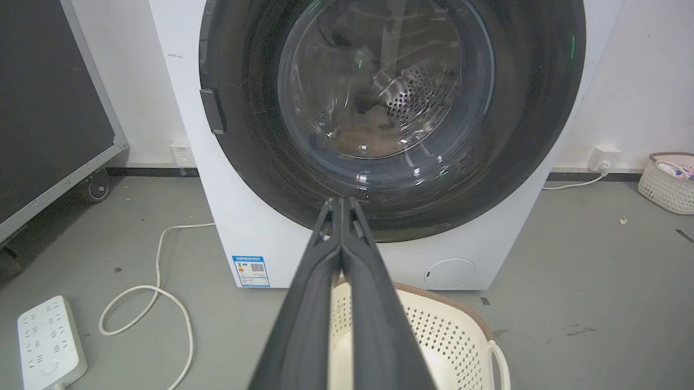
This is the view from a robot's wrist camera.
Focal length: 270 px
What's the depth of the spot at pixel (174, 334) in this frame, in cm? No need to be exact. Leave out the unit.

57

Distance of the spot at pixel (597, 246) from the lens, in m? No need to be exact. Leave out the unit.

0.79

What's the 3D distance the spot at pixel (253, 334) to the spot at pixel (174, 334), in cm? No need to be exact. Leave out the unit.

18

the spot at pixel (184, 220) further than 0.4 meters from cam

Yep.

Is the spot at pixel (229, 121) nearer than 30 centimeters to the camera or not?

Nope.

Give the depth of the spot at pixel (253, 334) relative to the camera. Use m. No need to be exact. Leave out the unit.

0.58

